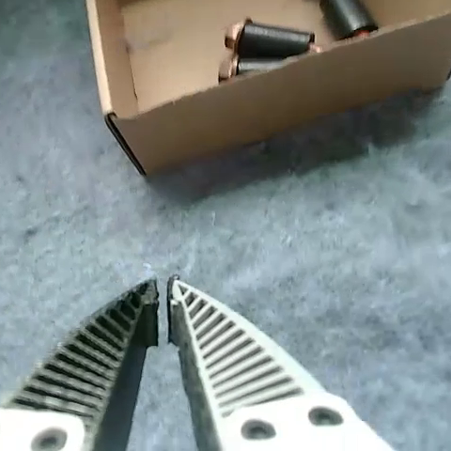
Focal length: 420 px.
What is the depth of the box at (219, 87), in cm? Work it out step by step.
Real size ≈ 15.2 cm
Endpoints: (98, 87), (436, 87)
Size in the image = 436 − 98 = 338 px
Distance = focal length × real size / size in the image = 420 × 15.2 / 338 = 18.9 cm
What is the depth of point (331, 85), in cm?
17.9
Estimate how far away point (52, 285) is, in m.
0.201
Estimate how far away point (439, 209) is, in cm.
17.1
